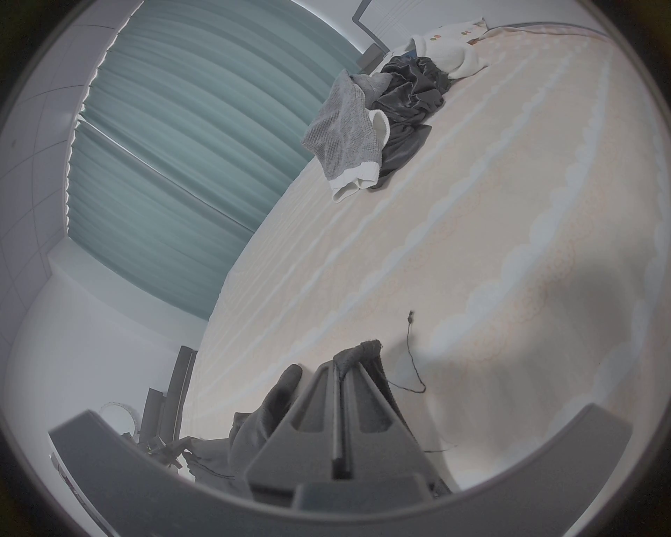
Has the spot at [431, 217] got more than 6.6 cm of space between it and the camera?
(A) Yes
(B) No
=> (A) Yes
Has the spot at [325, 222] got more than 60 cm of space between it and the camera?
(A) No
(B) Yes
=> (A) No
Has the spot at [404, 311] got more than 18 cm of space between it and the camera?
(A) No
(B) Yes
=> (A) No
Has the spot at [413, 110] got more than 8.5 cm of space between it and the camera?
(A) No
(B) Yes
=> (B) Yes
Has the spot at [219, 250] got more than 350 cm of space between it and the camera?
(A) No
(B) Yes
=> (A) No
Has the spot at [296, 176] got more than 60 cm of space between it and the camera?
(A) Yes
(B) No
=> (A) Yes
